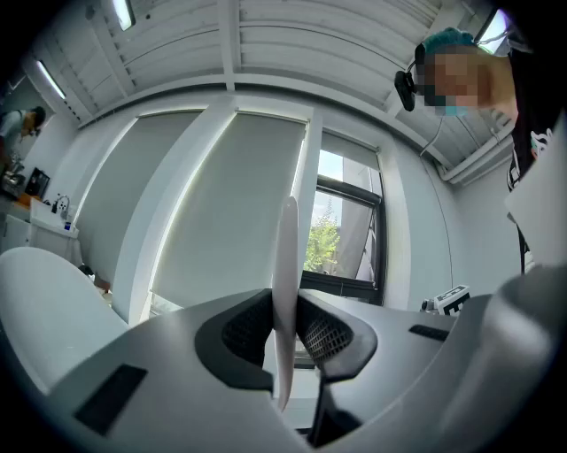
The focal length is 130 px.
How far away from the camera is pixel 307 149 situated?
844mm

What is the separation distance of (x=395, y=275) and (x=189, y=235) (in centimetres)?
152.6

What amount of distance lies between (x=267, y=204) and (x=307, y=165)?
14.76 inches

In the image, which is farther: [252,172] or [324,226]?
[324,226]

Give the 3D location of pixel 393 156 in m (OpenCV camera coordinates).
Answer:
(1.081, -0.680, 1.015)

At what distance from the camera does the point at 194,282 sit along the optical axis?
2.402 ft

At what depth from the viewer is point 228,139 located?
1.041 meters

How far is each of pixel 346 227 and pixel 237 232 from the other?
98.3 cm

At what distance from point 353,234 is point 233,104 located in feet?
5.903

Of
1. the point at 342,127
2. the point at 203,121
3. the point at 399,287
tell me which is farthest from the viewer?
the point at 342,127

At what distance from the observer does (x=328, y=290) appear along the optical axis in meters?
0.856

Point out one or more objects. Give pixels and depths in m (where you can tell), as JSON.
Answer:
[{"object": "tub", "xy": [35, 305]}, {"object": "thin white handle", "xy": [285, 266], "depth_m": 0.091}]

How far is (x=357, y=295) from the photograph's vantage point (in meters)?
0.876

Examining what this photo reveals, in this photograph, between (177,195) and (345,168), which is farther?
(345,168)

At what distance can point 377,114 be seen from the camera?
1.025 m

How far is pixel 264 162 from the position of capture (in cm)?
100.7

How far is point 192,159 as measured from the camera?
0.861m

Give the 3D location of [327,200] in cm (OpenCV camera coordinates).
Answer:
(41.4, -23.5, 123.1)
